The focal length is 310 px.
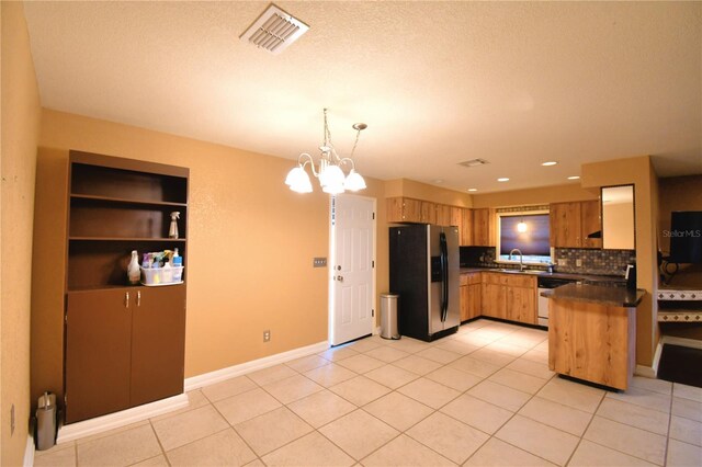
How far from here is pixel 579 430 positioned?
2396mm

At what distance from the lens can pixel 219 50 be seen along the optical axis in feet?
5.50

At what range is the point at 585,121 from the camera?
2.55 metres

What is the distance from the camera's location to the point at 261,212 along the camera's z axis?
11.8 feet

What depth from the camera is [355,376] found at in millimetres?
3355

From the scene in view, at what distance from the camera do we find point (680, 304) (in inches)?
167

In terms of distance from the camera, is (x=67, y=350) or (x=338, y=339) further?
(x=338, y=339)

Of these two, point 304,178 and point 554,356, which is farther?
point 554,356

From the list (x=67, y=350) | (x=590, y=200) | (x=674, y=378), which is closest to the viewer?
(x=67, y=350)

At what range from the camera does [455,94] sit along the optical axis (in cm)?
213

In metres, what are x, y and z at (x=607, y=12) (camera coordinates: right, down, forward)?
(1.13, -0.98, 1.37)

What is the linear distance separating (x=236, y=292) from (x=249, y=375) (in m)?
0.91

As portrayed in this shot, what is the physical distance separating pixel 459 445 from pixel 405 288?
2.73 meters

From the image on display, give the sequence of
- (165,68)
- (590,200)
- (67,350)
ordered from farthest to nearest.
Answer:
(590,200)
(67,350)
(165,68)

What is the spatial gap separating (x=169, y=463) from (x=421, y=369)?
2.50 meters

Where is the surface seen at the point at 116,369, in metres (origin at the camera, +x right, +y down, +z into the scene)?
(-1.85, 1.08, 2.45)

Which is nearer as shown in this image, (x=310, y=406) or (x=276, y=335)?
(x=310, y=406)

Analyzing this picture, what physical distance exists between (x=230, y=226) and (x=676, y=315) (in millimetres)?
5477

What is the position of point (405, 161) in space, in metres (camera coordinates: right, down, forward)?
(0.68, -0.90, 3.90)

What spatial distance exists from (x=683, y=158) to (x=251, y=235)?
198 inches

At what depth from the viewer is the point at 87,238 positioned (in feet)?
7.73

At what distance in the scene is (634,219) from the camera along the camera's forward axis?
3.54 meters

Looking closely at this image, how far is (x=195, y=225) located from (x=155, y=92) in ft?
4.33
